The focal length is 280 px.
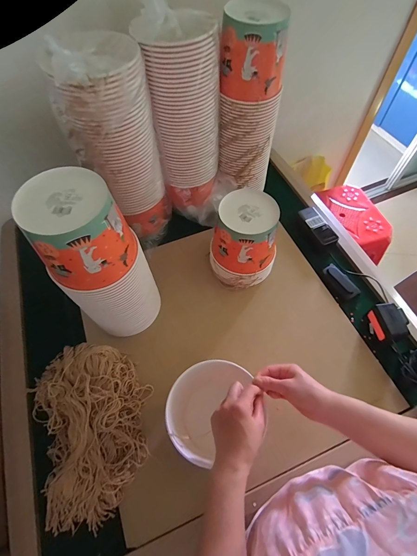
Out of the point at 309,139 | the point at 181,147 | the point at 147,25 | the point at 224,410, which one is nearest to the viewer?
the point at 224,410

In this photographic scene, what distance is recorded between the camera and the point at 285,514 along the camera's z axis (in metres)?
0.347

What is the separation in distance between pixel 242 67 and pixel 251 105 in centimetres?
7.4

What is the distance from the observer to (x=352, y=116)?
1250 millimetres

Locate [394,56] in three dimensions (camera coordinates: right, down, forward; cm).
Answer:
(70.2, -83.3, 106.6)

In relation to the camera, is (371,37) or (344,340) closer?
(344,340)

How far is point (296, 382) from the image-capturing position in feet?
1.424

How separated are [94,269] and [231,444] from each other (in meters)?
0.326

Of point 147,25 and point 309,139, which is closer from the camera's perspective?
point 147,25

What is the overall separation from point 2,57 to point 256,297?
2.830 ft

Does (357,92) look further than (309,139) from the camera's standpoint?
No

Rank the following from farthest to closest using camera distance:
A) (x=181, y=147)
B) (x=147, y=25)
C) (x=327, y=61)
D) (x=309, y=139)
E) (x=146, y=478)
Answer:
(x=309, y=139), (x=327, y=61), (x=181, y=147), (x=146, y=478), (x=147, y=25)

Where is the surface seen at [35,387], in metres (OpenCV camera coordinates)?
(-0.374, 0.236, 0.610)

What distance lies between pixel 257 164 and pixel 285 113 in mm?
741

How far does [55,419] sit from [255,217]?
1.876 ft

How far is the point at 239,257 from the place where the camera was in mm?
636

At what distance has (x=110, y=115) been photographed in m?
0.488

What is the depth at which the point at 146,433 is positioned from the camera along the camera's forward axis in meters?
0.571

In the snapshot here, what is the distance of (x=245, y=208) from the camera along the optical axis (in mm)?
621

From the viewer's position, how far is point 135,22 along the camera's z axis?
511 mm

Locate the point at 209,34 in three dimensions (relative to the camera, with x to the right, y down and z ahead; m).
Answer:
(0.002, -0.431, 0.502)

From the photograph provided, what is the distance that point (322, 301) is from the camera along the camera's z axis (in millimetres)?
704

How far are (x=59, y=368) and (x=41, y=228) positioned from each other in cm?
35.9
